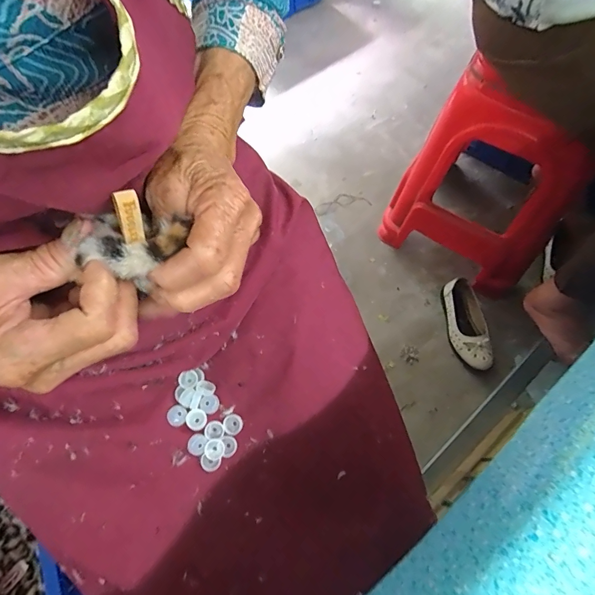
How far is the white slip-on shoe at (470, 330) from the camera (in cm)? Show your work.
Edge pixels: (452, 279), (482, 371)
Physical size parallel to the image plane ≈ 24.9 cm
Size in pixels = √((482 - 452)² + (371 - 279)²) = 97 px
Focal length ≈ 370 px
Distance from the camera = focal length × physical size / size in pixels = 370 × 24.9 / 97 = 95.0 cm
